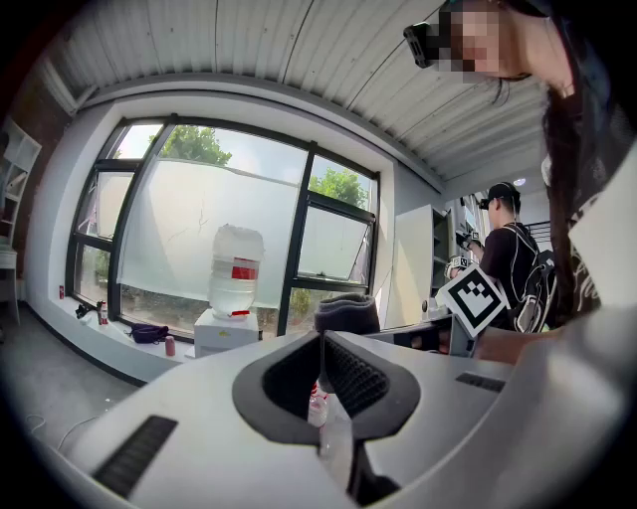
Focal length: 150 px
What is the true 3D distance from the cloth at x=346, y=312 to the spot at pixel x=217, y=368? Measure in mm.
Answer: It comes to 150 millimeters.
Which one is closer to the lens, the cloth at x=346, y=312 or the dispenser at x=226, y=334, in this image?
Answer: The cloth is the nearer one.
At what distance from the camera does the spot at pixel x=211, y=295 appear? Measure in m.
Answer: 0.636 meters from the camera.
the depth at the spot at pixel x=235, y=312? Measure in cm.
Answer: About 67.0 centimeters from the camera.
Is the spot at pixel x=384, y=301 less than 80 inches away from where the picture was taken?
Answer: yes
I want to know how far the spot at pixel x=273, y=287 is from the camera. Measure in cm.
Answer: About 131.7 centimeters.
